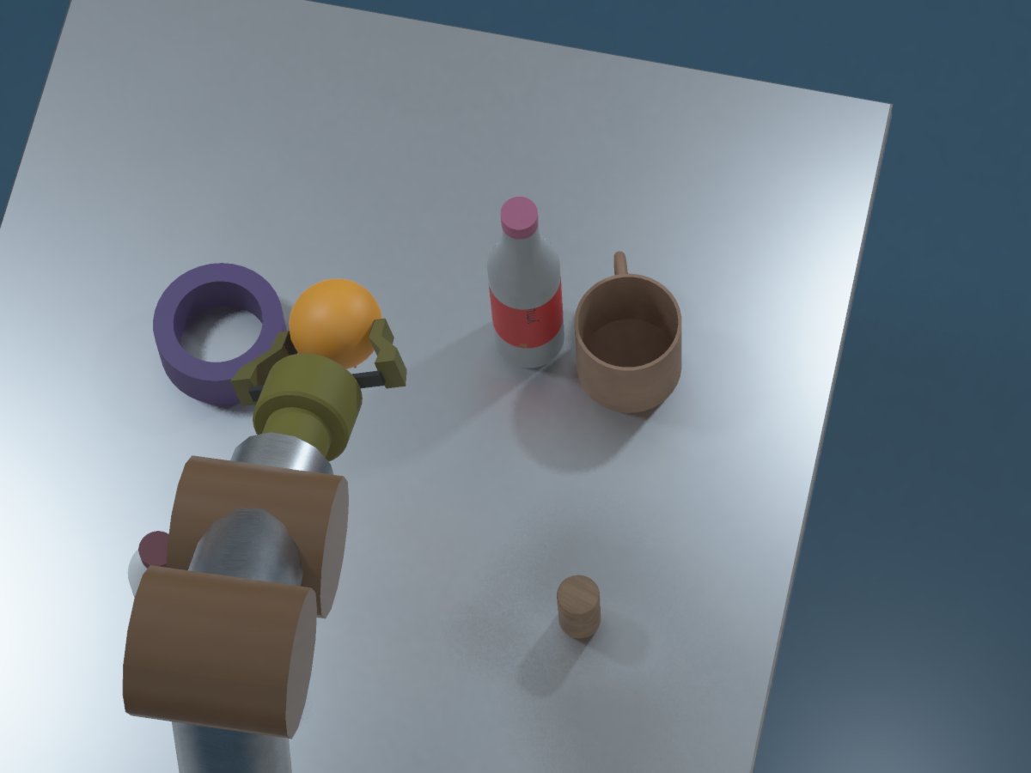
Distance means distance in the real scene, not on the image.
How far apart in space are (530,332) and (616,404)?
0.098 metres

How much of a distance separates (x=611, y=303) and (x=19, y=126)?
1.226 metres

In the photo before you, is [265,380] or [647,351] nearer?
[265,380]

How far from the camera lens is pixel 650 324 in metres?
3.255

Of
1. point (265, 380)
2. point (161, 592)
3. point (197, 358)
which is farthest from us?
point (197, 358)

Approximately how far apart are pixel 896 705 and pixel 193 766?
1377 mm

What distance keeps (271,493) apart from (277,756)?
192mm

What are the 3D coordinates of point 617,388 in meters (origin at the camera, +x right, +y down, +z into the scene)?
(0.085, 0.002, 3.184)

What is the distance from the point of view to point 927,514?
4.014 metres

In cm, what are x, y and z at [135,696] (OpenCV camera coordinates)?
(-26.0, 21.2, 260.3)

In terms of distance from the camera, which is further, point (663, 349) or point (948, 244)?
point (948, 244)

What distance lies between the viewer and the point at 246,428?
323.4cm

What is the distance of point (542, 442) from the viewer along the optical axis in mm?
3218

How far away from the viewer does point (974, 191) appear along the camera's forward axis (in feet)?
13.684

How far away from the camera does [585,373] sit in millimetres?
3198

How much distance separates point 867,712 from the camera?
3.926 metres

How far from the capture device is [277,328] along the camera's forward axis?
3.219m

